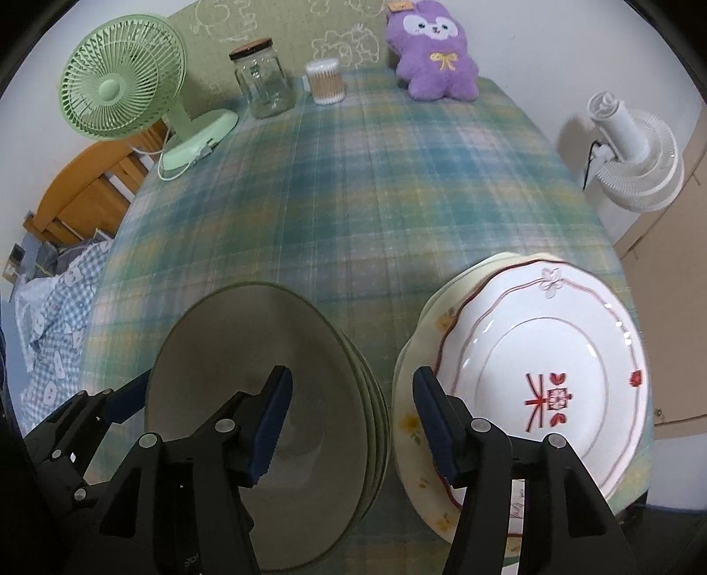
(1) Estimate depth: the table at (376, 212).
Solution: The distance from the camera to the table at (376, 212) is 0.249 meters.
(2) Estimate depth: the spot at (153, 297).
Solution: The distance from the camera to the spot at (153, 297) is 0.256 meters.
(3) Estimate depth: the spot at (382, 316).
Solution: The distance from the camera to the spot at (382, 316) is 0.209 meters.
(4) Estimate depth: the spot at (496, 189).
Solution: The distance from the camera to the spot at (496, 189) is 0.243 meters.
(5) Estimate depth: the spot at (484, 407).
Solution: The distance from the camera to the spot at (484, 407) is 0.146 meters.
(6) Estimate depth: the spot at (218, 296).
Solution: The distance from the camera to the spot at (218, 296) is 0.123 meters.
